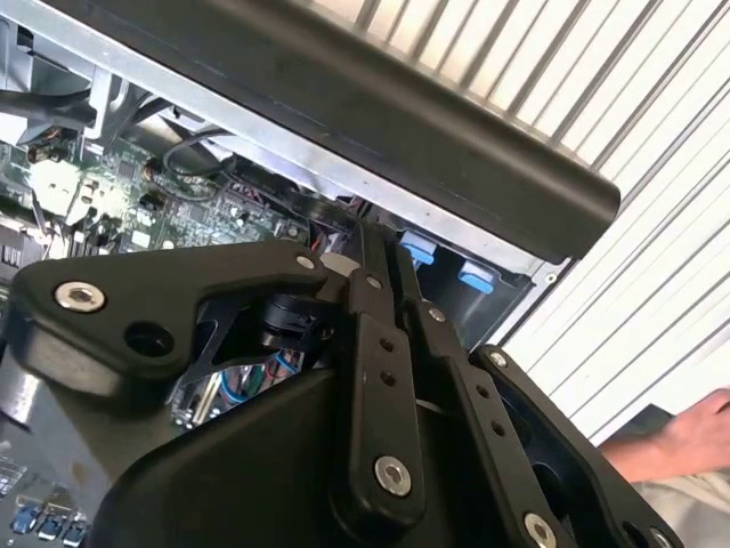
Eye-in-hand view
Q: Along the viewing direction, how far away is the point at 90,46? Tell me briefly.
A: Approximately 6 inches.
Q: Along the viewing direction, how far away is the point at 163,45? Tell me briefly.
A: Approximately 6 inches.
Q: Along the viewing direction, how far away is the point at 322,126? Tell me briefly.
A: Approximately 7 inches.
Q: Along the viewing direction, how far away is the point at 379,344? Tell me briefly.
A: Approximately 4 inches.
